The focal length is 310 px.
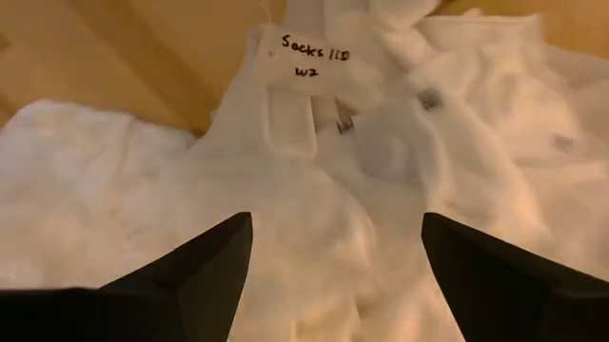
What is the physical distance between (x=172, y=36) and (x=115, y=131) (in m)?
0.072

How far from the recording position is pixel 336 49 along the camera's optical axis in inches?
6.62

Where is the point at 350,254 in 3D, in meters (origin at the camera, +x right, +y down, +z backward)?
(0.021, 0.041, -0.156)

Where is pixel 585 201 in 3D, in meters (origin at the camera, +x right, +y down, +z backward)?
(0.154, 0.017, -0.171)

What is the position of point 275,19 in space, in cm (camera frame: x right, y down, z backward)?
(-2.2, -9.9, -19.8)

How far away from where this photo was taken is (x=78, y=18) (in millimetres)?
197

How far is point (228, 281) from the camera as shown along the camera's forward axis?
8.4cm

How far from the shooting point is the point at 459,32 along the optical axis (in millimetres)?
170

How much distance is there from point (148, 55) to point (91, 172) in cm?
8.4

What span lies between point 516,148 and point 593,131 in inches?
2.02

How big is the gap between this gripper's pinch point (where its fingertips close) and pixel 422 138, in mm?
70

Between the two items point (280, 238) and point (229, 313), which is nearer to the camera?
point (229, 313)

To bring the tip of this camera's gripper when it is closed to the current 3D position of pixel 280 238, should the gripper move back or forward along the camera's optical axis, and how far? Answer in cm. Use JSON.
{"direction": "forward", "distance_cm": 5.5}

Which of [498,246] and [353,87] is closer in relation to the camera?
[498,246]

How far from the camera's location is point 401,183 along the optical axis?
0.156 metres

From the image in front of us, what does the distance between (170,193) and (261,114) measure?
71 millimetres

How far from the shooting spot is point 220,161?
188 mm

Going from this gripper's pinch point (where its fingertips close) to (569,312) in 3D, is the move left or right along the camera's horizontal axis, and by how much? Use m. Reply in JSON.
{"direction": "right", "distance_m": 0.035}

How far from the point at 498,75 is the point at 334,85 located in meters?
0.089

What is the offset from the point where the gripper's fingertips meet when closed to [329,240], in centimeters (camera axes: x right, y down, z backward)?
(0.0, 1.7, -5.0)

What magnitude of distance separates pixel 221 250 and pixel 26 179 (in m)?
0.205

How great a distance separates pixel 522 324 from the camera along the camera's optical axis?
63 mm

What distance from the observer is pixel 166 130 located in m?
0.204

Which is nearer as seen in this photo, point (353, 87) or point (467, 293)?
point (467, 293)

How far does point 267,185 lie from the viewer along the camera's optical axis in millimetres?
171
